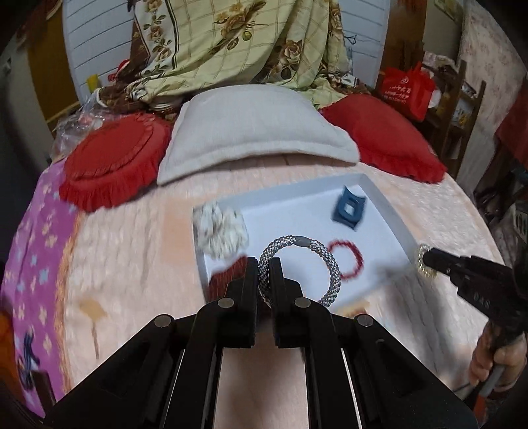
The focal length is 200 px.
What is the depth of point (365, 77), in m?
0.916
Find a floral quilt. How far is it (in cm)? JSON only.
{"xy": [237, 43], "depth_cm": 58.6}
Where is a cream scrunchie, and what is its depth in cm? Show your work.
Location: (219, 228)
Edges: (216, 202), (225, 257)
Span in the image = √((225 − 216)² + (257 − 202)²) = 56 px
Real span ≈ 7.9 cm
Depth = focal length × real span / span in the image = 200 × 7.9 / 56 = 28.2 cm
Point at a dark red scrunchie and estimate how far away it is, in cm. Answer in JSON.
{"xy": [227, 274], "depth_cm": 24.3}
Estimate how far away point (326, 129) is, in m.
0.380
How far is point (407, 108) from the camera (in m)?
0.763
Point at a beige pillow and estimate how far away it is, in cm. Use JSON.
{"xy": [253, 129], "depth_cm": 36.1}
